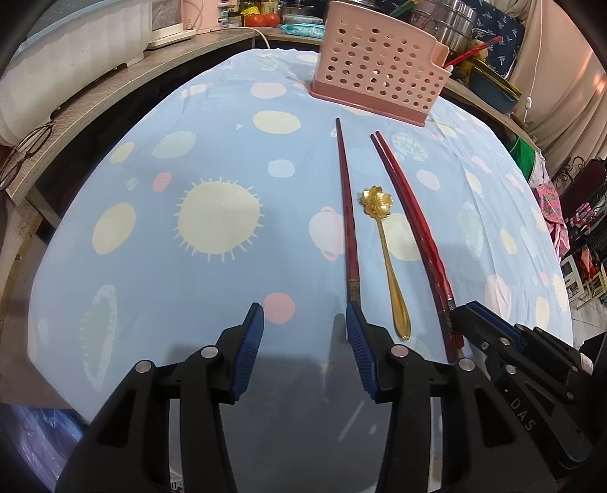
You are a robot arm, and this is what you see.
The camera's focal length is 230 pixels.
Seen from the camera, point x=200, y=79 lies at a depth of 27.9 cm.
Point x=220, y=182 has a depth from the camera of 17.4 cm.
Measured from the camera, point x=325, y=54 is 22.0 cm away.
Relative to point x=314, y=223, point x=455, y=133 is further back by 14.5 cm.
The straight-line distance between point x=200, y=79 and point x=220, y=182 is 26.3 cm.
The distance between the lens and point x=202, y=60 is 33.2 cm.
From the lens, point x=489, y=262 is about 17.5 cm away.
